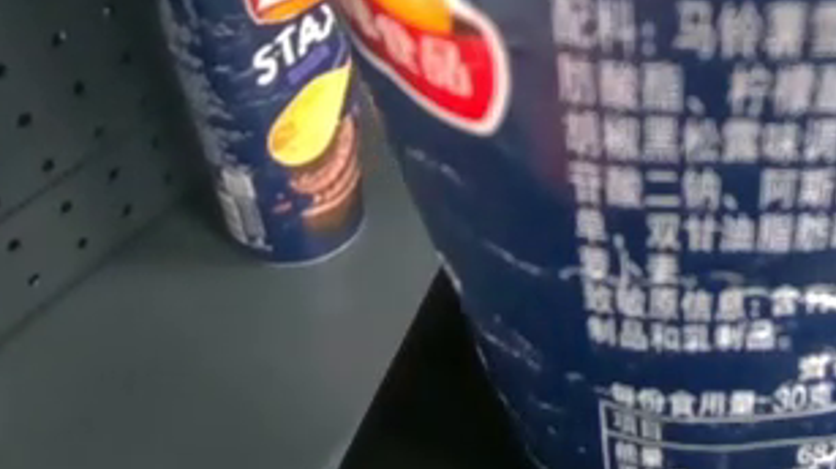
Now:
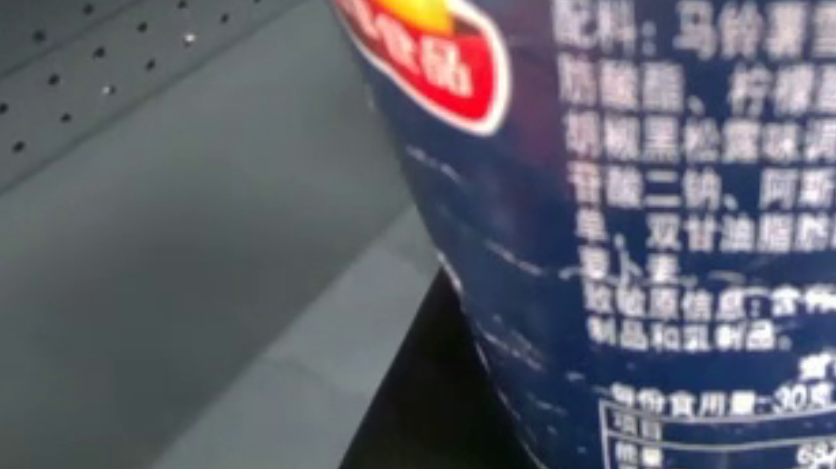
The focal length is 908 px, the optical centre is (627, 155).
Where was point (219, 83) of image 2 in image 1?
hidden
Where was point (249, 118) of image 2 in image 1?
hidden
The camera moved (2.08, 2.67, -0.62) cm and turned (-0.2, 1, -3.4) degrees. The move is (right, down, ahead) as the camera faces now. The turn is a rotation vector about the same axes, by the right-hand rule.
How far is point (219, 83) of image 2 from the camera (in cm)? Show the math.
Match in image 1: hidden, so can't triangulate
Estimated depth ≈ 49.3 cm
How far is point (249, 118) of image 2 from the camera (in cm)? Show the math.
Match in image 1: hidden, so can't triangulate
Estimated depth ≈ 48.0 cm
